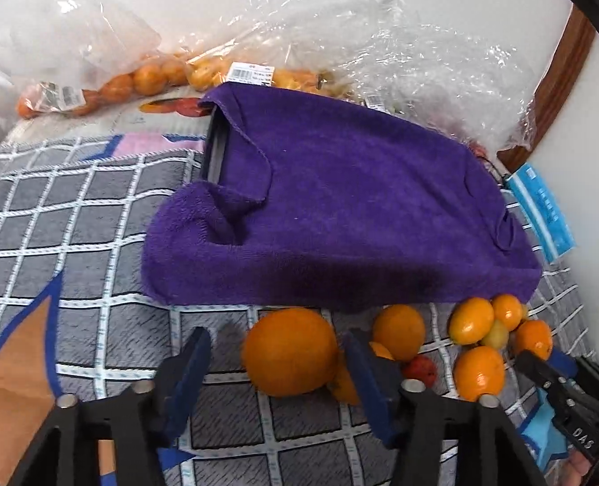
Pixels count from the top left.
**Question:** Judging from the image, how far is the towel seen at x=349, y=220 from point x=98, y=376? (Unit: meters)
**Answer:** ~0.188m.

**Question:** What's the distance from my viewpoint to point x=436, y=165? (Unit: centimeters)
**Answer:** ~30.0cm.

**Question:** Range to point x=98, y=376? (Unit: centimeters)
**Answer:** ~9.2cm.

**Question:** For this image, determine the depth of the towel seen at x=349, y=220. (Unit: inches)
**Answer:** ~7.9in.

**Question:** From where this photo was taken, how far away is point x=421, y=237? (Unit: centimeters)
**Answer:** ~21.6cm.

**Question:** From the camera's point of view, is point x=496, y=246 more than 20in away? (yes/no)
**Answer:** No.

